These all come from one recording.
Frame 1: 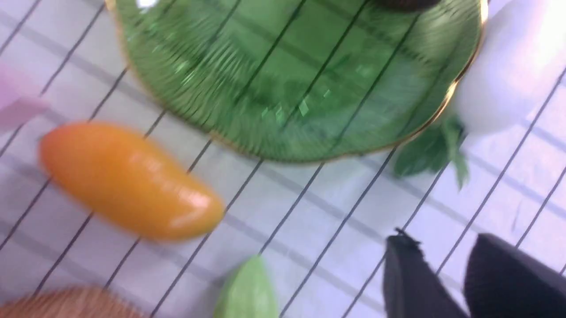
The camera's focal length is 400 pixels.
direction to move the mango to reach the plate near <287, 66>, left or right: right
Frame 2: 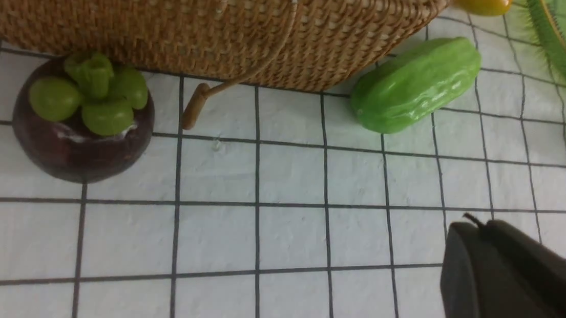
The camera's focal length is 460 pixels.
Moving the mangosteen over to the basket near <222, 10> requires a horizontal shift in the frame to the right.
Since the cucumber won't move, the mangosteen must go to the right in the image to meet it.
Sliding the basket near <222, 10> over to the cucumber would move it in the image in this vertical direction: down.
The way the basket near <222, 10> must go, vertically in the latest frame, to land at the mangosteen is down.
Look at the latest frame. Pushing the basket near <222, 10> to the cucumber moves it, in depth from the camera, farther
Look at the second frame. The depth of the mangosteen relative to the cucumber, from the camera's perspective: closer.
